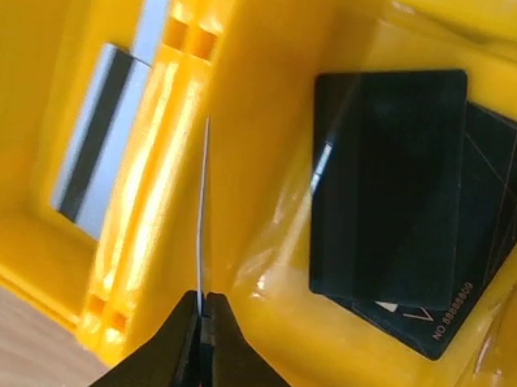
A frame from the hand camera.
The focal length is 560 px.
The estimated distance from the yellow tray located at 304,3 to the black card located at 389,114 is 54 millimeters.
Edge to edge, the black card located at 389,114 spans 52 millimeters.
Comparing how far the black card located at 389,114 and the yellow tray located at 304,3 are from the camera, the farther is the black card.
